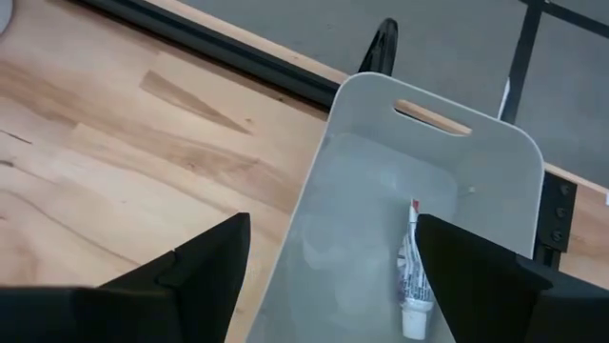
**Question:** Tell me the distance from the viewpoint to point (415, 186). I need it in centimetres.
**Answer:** 26.3 centimetres

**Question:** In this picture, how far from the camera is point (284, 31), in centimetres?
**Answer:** 130.9 centimetres

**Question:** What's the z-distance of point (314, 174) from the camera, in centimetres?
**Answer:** 25.7 centimetres

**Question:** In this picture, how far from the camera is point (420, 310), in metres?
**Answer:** 0.218 metres

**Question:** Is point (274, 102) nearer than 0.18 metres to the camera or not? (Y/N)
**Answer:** N

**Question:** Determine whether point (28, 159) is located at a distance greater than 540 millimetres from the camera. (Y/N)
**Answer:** N

